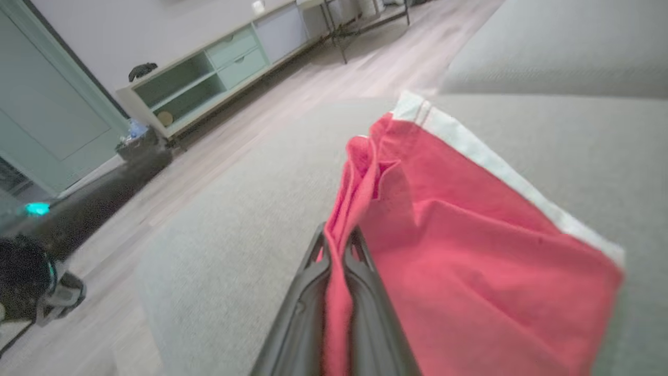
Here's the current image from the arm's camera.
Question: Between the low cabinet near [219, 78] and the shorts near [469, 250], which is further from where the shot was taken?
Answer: the low cabinet

